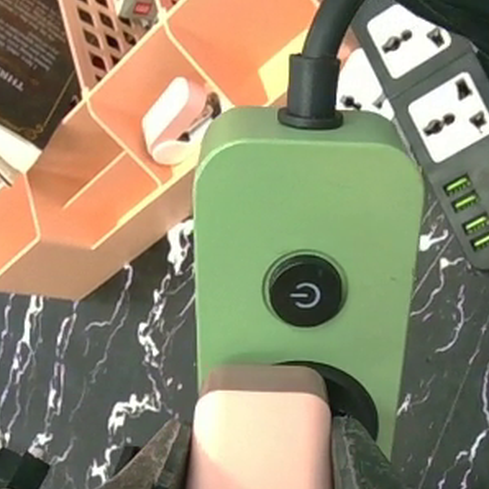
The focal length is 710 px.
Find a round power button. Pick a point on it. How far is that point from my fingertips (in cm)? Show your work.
Where the fingertips would meet: pixel (263, 433), depth ≈ 14.9 cm
Round power button: pixel (302, 283), depth ≈ 14.1 cm
Ahead = object depth - fingertip depth = 14.1 - 14.9 = -0.8 cm
Right of the fingertips ≈ 0.8 cm
Down from the fingertips ≈ -3.1 cm
Distance = sqrt(ahead^2 + right^2 + down^2) = sqrt((-0.8)^2 + 0.8^2 + (-3.1)^2) = 3.3 cm
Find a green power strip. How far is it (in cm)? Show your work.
Location: (307, 194)
Opposite edges: (196, 259), (413, 286)
Size in the image = sqrt((413 - 196)^2 + (286 - 259)^2) = 219 px
True size ≈ 4.3 cm
Distance = focal length * true size / size in the image = 710 * 4.3 / 219 = 13.9 cm
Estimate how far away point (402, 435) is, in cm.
42.0
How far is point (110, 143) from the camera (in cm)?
51.7
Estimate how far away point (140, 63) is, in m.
0.45
